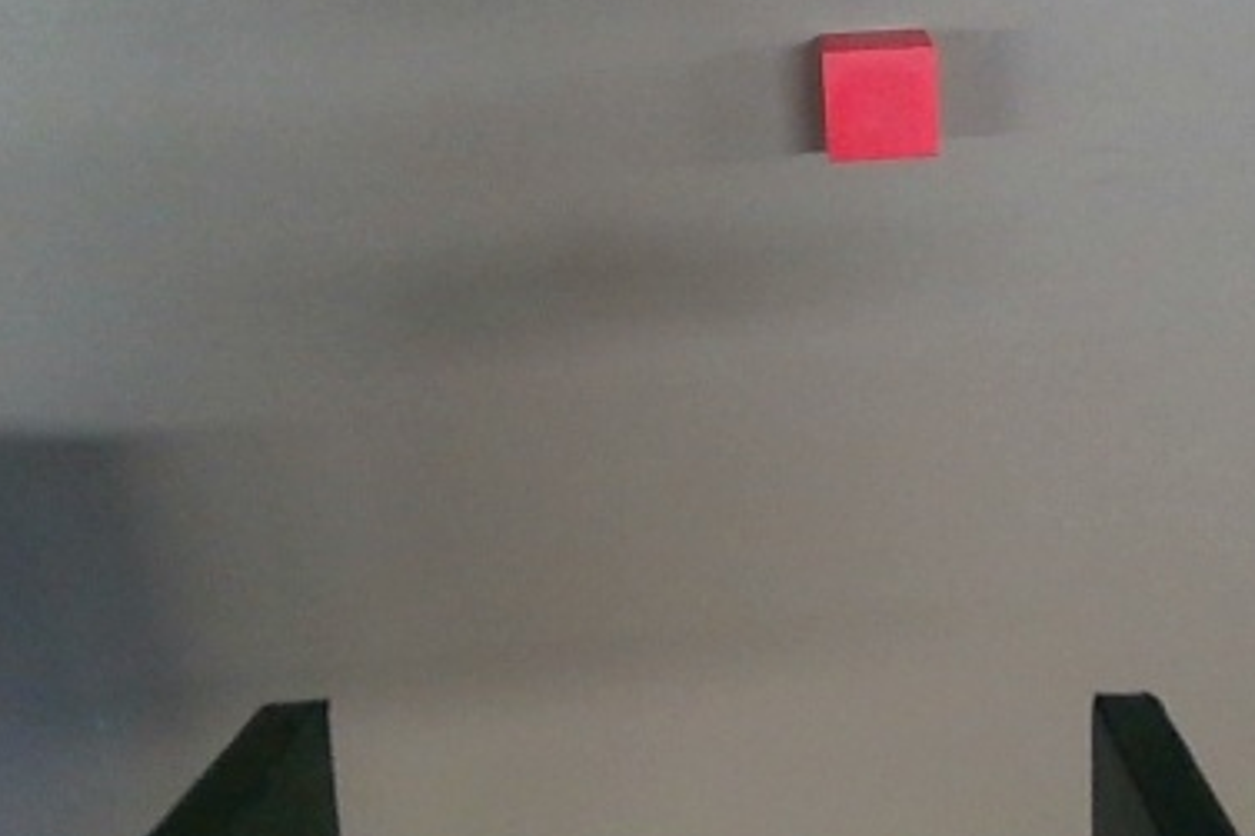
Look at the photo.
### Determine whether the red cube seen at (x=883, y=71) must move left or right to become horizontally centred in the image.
left

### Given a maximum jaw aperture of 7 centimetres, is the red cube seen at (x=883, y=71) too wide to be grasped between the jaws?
nope

